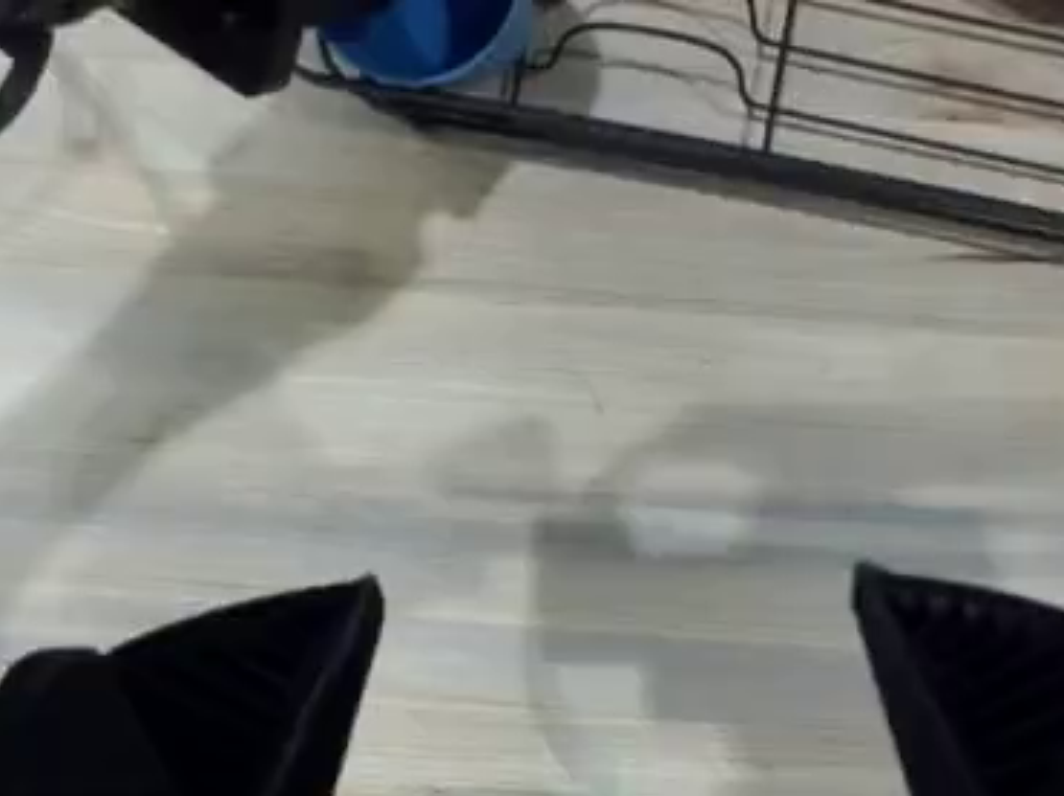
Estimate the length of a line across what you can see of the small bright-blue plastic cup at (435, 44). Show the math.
Actual span ≈ 7.1 cm
Opposite edges: (329, 44), (527, 44)
Span in pixels = 527 − 329 = 198 px
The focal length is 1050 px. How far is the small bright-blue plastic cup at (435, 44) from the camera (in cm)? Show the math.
Depth = focal length × actual span / span in pixels = 1050 × 7.1 / 198 = 37.7 cm
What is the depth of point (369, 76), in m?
0.390
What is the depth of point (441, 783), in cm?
47.7
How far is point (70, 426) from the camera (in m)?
0.471
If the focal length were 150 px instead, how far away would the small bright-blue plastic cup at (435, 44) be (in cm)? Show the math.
Depth = focal length × actual span / span in pixels = 150 × 7.1 / 198 = 5.4 cm
